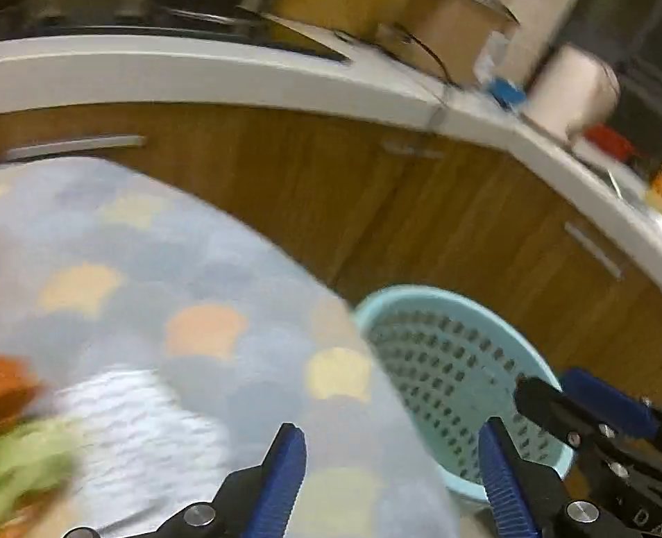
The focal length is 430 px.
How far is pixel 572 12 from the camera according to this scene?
1.131m

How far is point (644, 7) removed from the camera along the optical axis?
3.073ft

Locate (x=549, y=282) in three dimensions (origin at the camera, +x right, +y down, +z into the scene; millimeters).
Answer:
(418, 18, 746)

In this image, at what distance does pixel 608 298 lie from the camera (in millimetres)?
650

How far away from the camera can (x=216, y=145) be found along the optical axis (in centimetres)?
46.8

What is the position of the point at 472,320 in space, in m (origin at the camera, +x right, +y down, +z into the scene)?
(0.174, 0.062, 0.503)

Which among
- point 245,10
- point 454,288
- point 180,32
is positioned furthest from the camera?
point 454,288

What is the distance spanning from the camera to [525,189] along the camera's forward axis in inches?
30.16

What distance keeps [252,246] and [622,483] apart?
30.0cm

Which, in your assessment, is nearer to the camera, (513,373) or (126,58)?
(126,58)

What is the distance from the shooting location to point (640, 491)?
89 millimetres

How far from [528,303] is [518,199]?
0.209 metres

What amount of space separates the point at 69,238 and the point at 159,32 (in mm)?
265

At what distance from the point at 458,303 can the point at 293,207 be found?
271 millimetres

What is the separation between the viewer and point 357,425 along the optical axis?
24.8cm

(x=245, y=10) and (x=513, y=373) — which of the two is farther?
(x=245, y=10)

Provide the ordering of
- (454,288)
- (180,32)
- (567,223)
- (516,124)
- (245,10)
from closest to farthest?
1. (180,32)
2. (245,10)
3. (567,223)
4. (516,124)
5. (454,288)

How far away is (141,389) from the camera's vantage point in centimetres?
21.4

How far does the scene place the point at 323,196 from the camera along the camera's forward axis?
0.632 metres

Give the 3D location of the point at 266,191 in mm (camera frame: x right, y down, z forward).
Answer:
(-88, -104, 563)

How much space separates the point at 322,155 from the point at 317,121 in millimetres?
59

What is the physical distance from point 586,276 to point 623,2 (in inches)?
44.10
